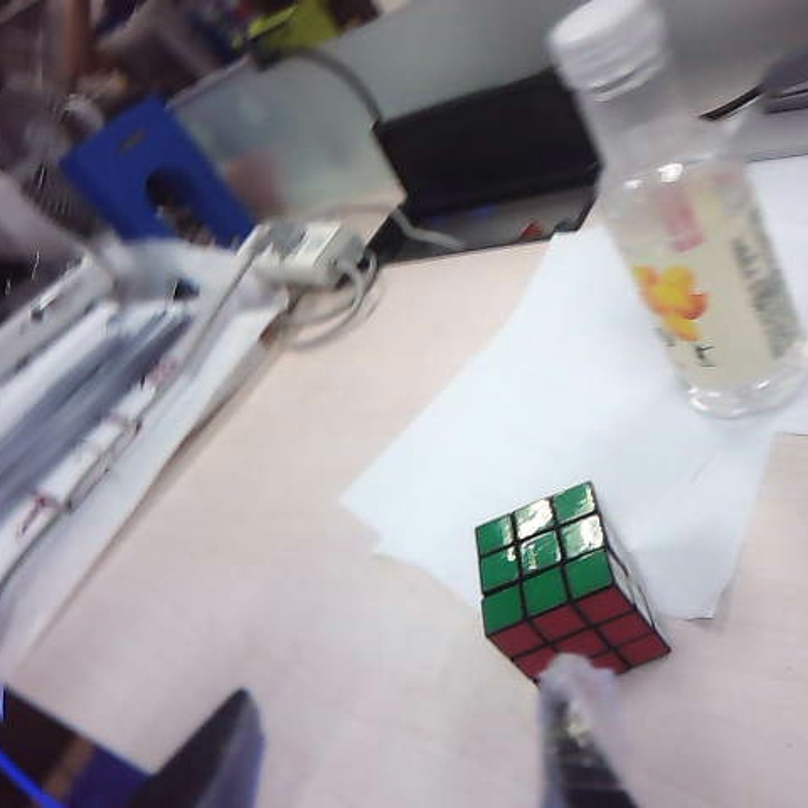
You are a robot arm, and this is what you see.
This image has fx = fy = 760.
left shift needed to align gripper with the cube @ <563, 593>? no
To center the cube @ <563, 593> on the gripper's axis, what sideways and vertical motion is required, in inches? 1.7 in right; 5.4 in down
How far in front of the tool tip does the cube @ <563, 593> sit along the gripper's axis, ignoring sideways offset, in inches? ~6.0 in
